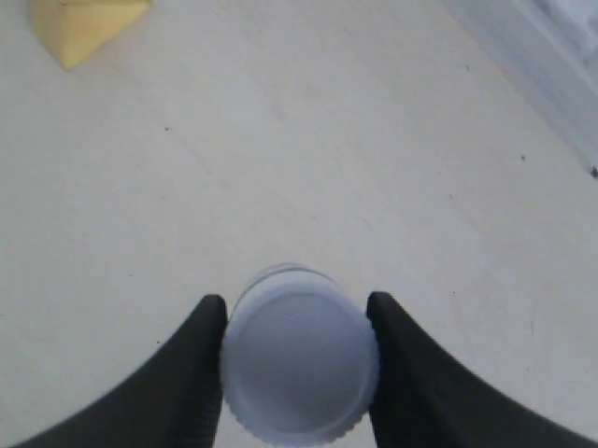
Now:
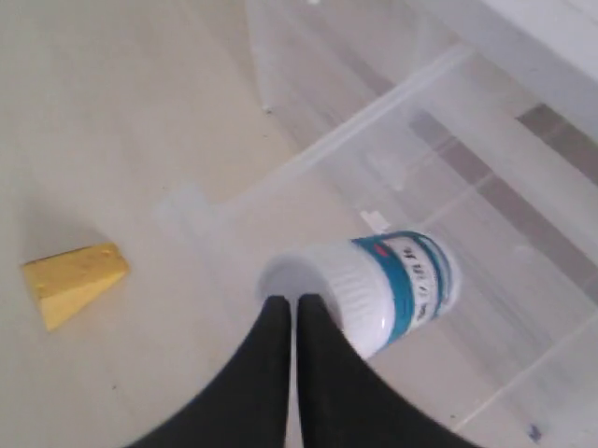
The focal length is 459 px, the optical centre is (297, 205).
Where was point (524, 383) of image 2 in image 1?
[582, 142]
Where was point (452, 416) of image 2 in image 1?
[515, 170]
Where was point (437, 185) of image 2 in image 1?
out of view
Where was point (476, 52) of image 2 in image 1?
out of view
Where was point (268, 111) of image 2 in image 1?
out of view
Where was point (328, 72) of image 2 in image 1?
out of view
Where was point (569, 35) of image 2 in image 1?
out of view
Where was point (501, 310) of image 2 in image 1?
[594, 56]
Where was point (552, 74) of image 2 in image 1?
out of view
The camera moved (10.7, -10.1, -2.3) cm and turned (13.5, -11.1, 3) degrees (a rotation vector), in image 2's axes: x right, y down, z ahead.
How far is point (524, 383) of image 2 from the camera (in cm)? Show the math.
Match in image 1: (582, 142)
Lens distortion: small
Without the rotation = (582, 142) rotated by (-13.5, 11.1, -3) degrees = (719, 230)
Disparity in x = 719 - 524 = 195 px
Pixels from centre = 719 - 297 = 422 px
Depth = (focal length × move right - pixels from centre × move ahead) / disparity = (459 × 10.7 - 422 × (-2.3)) / 195 = (4911.3 - (-970.6)) / 195 = 5881.9 / 195 = 30.2 cm
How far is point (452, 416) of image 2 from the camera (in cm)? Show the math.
Match in image 1: (515, 170)
Lens distortion: small
Without the rotation = (515, 170) rotated by (-13.5, 11.1, -3) degrees = (640, 266)
Disparity in x = 640 - 452 = 188 px
Pixels from centre = 640 - 297 = 343 px
Depth = (focal length × move right - pixels from centre × move ahead) / disparity = (459 × 10.7 - 343 × (-2.3)) / 188 = (4911.3 - (-788.9)) / 188 = 5700.2 / 188 = 30.3 cm
